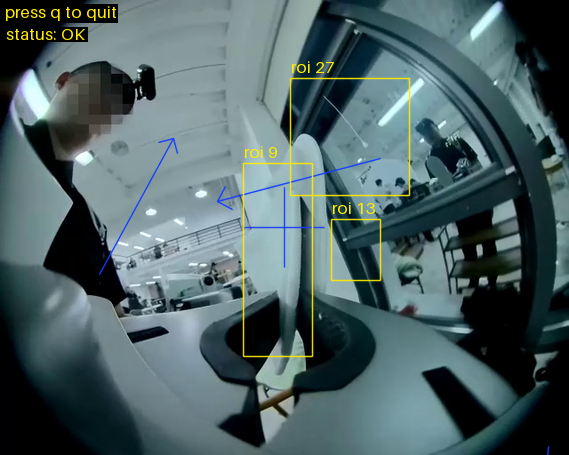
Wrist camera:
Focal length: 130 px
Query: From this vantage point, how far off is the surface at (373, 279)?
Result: approximately 31.8 in
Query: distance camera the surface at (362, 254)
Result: approximately 32.6 in
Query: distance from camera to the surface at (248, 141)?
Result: approximately 42.5 in
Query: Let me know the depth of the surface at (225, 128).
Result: approximately 57.7 in
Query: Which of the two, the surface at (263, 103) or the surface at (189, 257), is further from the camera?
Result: the surface at (189, 257)
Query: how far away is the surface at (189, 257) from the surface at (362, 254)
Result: approximately 291.5 in
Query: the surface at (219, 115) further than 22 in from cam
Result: yes
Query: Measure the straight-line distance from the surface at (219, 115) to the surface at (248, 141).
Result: approximately 30.3 in
